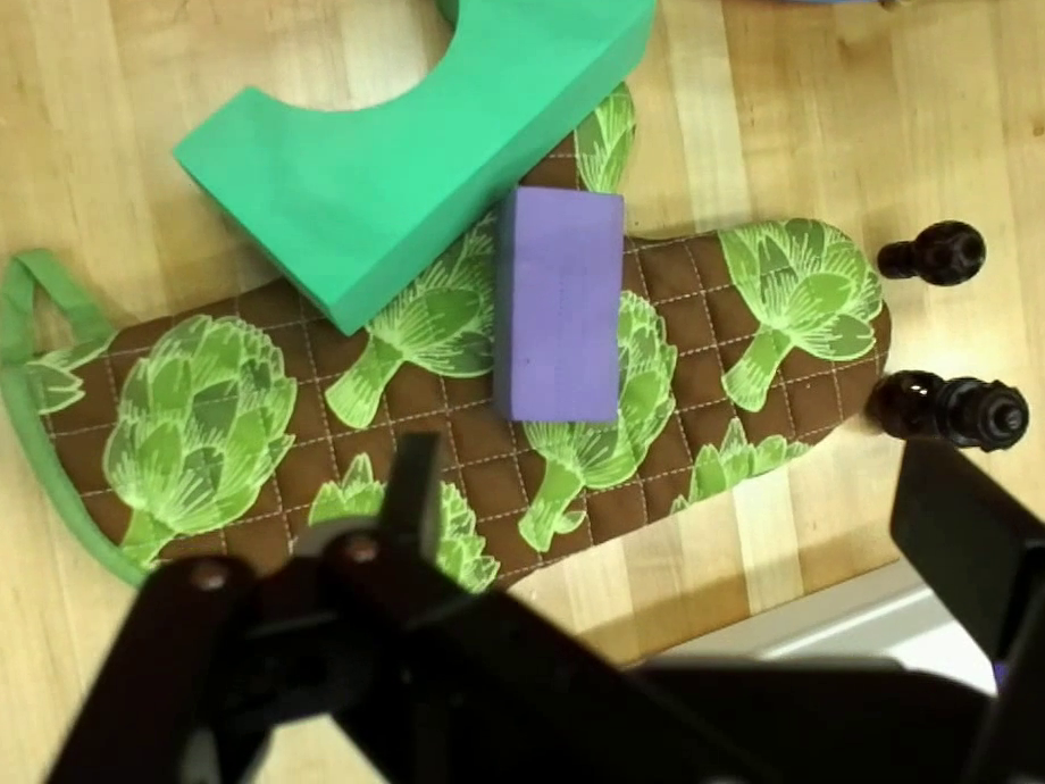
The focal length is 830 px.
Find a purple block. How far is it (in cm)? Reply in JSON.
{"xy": [560, 225], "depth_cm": 27.5}
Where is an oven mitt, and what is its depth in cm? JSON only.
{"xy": [212, 418], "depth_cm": 28.8}
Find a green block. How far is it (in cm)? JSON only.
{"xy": [353, 189], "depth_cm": 26.6}
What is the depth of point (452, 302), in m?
0.31
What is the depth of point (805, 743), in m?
0.08
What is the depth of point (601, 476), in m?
0.32
